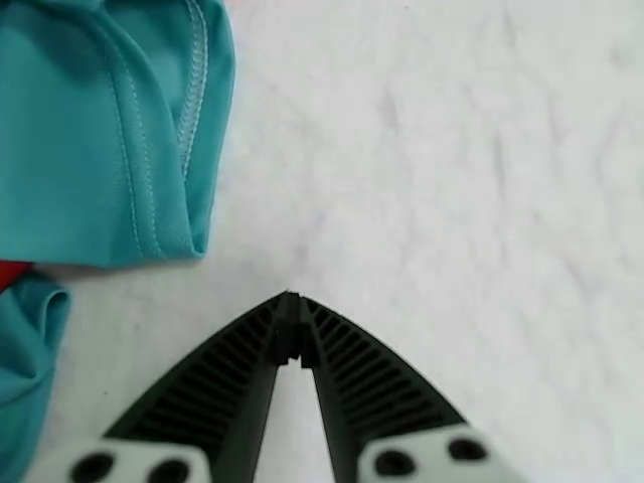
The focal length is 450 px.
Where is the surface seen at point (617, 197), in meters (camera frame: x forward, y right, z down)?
(0.143, 0.093, -0.014)

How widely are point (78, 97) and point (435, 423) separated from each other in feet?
0.44

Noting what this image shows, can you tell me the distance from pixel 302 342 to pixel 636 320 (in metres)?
0.10

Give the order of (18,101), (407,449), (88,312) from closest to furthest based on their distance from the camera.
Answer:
(407,449)
(18,101)
(88,312)

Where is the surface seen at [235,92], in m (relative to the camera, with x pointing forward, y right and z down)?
(0.155, -0.029, -0.051)

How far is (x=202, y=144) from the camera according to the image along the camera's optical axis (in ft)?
0.48

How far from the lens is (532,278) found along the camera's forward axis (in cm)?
14.2

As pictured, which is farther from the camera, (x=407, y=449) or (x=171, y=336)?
(x=171, y=336)

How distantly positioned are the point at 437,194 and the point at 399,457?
9.3 cm

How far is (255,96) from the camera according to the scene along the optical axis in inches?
6.08

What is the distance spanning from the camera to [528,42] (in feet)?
0.49

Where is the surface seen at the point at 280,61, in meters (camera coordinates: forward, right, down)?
(0.155, -0.014, -0.061)

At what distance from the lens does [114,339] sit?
0.486ft

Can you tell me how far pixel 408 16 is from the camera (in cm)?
15.4

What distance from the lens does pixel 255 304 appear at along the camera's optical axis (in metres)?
0.15

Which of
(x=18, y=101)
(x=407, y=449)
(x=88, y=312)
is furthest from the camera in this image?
(x=88, y=312)

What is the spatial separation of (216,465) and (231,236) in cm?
8.6

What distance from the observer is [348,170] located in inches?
5.89

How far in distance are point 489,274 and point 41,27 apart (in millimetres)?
154

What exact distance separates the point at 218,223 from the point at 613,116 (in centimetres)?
13.2

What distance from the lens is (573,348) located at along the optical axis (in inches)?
5.49

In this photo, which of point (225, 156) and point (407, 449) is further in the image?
point (225, 156)

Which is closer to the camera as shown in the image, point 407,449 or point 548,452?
point 407,449
